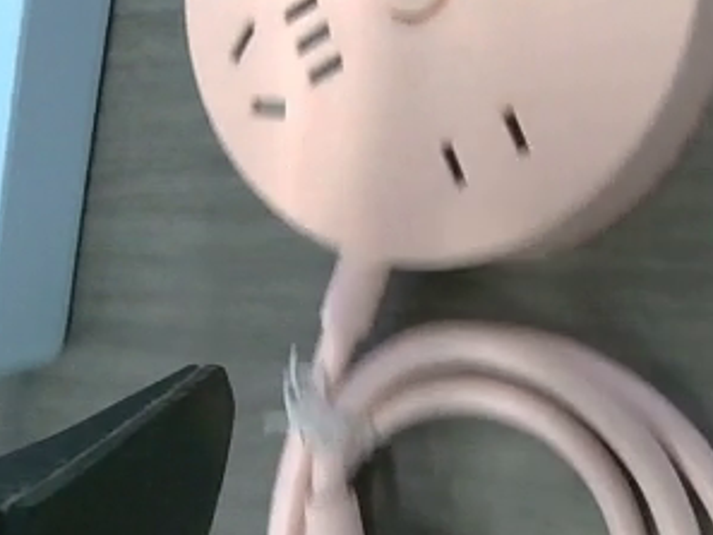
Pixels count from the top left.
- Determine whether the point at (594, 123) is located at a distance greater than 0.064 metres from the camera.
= yes
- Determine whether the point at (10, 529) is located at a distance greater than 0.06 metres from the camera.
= yes
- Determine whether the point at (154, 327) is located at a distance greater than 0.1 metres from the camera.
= yes
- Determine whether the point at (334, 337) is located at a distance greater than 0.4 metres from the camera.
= no
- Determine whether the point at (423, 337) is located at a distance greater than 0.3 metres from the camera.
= no
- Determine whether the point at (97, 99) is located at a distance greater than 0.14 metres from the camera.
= yes
